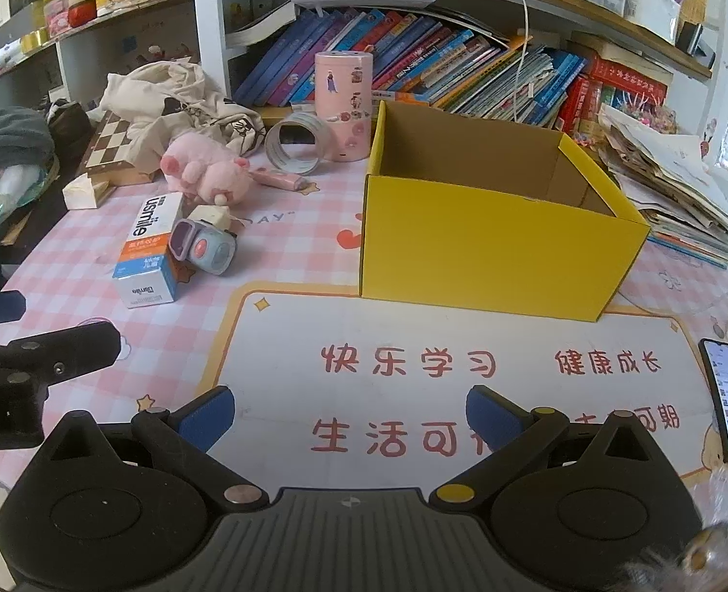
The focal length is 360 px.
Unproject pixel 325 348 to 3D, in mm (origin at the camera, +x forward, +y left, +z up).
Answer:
(278, 30, -41)

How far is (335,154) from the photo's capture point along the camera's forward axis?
0.502 m

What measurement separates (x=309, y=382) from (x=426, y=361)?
0.091 m

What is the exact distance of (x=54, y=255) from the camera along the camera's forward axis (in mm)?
347

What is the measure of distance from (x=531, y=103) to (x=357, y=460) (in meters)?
0.663

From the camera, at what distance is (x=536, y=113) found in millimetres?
573

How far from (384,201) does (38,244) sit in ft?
1.645

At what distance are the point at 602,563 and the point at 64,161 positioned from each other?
75.0cm

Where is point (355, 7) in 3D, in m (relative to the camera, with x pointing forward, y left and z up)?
(0.470, 0.008, 0.489)

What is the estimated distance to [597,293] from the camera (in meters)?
0.284

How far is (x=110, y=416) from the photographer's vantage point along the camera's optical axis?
0.708ft

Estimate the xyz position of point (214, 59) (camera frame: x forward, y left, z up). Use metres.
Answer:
(0.454, 0.233, 0.381)

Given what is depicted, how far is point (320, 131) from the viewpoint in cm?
44.3

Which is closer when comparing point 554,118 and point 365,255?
point 365,255

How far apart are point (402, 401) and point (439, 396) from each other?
0.028 meters

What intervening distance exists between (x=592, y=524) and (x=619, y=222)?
10.55 inches

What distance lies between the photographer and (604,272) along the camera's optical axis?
0.869 ft

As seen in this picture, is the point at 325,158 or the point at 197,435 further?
the point at 325,158

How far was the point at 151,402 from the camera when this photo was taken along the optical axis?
230mm

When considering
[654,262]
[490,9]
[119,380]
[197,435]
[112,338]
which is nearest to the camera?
[197,435]

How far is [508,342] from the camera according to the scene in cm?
29.0

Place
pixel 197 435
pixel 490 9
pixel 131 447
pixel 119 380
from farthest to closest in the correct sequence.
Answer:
pixel 490 9 > pixel 119 380 > pixel 197 435 > pixel 131 447
